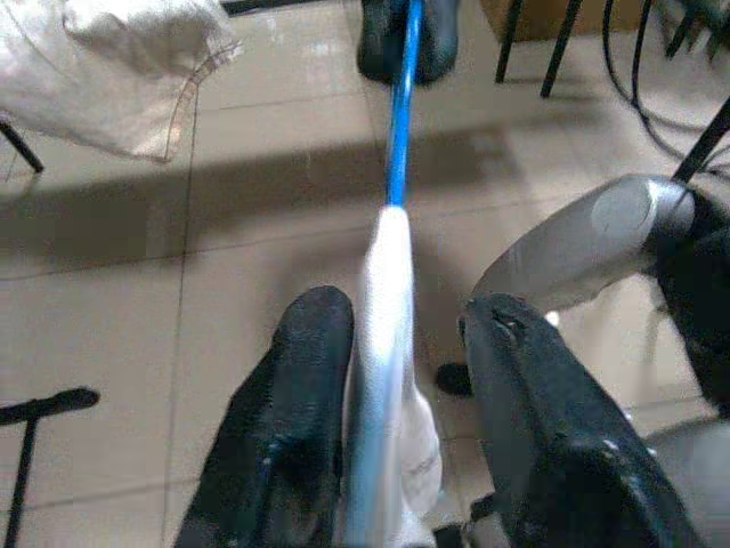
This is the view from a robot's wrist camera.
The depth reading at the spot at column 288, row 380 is 6.7 centimetres.
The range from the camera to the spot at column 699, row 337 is 32.6 centimetres.
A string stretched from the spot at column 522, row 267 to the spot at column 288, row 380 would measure 47.0 centimetres.
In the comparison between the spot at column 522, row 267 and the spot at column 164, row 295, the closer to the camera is the spot at column 522, row 267.
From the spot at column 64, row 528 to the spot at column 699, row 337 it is 106.6 centimetres.
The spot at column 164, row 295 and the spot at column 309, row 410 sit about 116.5 centimetres from each other.
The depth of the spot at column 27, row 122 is 51.6 centimetres.
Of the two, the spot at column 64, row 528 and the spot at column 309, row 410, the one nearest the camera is the spot at column 309, row 410.
